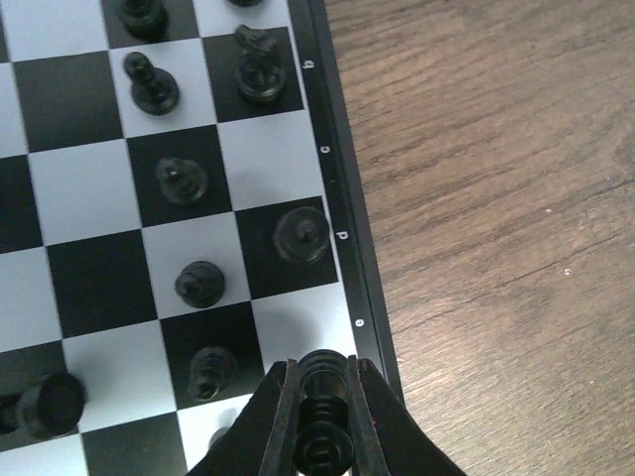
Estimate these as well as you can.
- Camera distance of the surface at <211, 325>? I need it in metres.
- 0.134 metres
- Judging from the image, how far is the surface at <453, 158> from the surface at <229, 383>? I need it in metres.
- 0.125 metres
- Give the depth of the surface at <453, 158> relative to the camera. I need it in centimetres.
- 16.3 centimetres
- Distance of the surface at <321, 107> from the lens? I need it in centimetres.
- 14.1 centimetres
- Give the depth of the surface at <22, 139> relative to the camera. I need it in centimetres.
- 12.9 centimetres
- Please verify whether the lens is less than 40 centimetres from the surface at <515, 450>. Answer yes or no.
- yes
